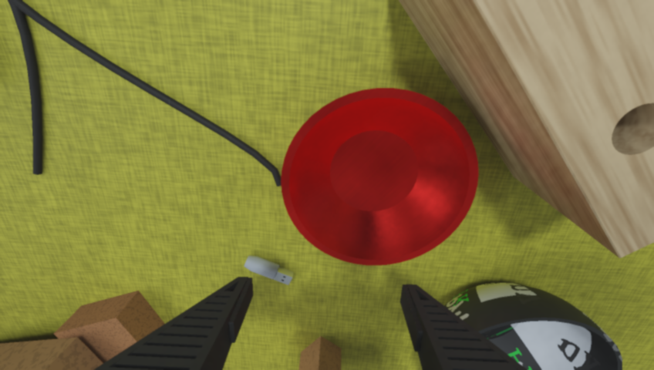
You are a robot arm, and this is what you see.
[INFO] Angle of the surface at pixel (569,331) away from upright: 30°
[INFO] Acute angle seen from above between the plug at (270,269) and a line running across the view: 25°
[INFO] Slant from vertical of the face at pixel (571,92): 90°
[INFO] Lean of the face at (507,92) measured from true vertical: 0°
